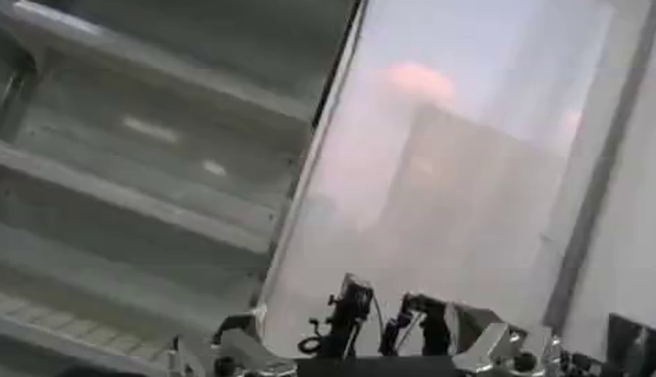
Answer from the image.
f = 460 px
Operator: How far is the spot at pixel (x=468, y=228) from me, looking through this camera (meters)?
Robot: 1.725
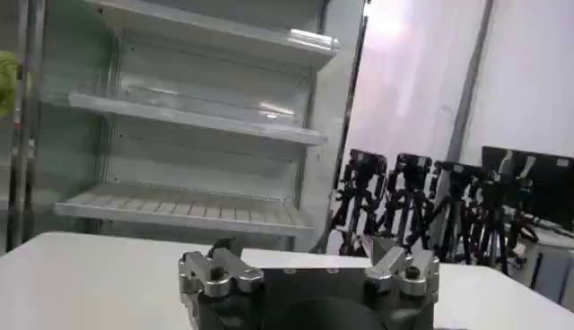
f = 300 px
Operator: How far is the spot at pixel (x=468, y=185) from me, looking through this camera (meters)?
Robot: 1.464
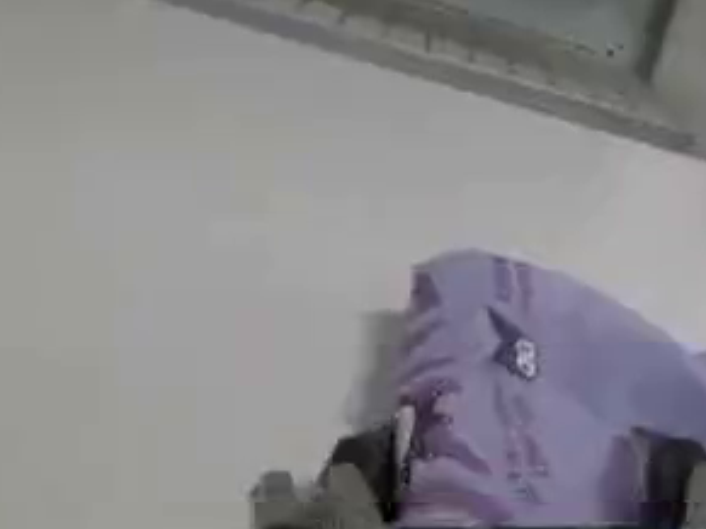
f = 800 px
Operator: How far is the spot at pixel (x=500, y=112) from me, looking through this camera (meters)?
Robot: 0.591
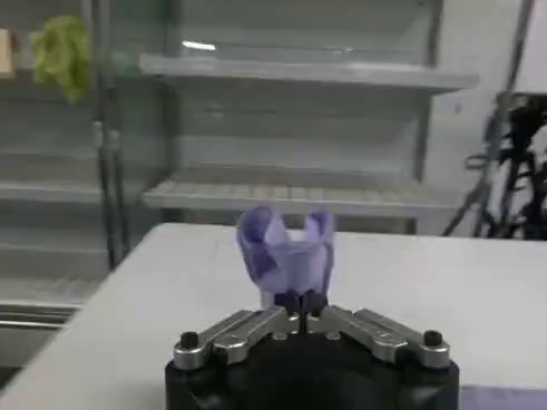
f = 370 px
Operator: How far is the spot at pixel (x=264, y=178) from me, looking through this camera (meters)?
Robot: 1.275
